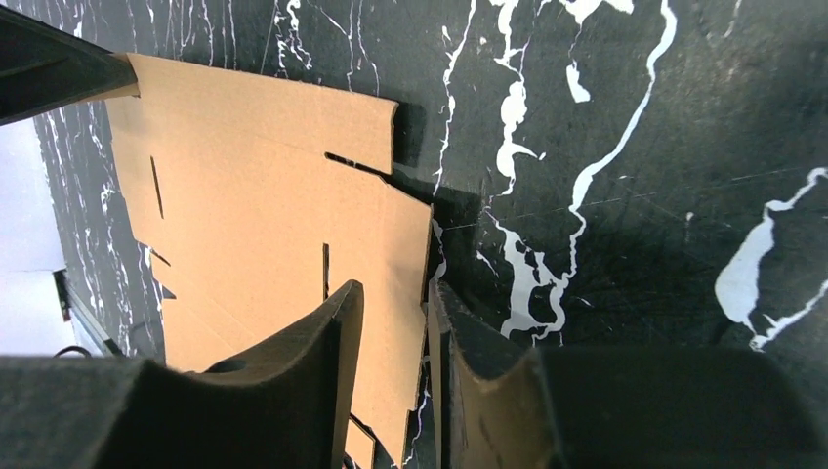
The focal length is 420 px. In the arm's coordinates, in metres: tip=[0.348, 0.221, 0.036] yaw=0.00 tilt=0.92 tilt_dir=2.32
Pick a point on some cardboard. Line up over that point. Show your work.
Cardboard: pixel (239, 197)
Going straight down, the gripper lands at: (426, 275)
Gap right in the picture ≈ -0.137 m
Gap up in the picture ≈ 0.016 m
Picture right, in the arm's axes = (cos(yaw), sin(yaw)) = (cos(0.00), sin(0.00)) = (1.000, 0.000)
Picture up, in the arm's axes = (-sin(yaw), cos(yaw)) = (0.000, 1.000)
Move = gap right · picture right + gap up · picture up = -0.137 · (1.000, 0.000) + 0.016 · (0.000, 1.000) = (-0.137, 0.016) m
Target = tip + move = (0.348, 0.221) + (-0.137, 0.016) = (0.211, 0.237) m
Length of the move = √((-0.137)² + 0.016²) = 0.138 m
Lined up before moving (within 0.02 m)? 0.138 ≥ 0.02, so no
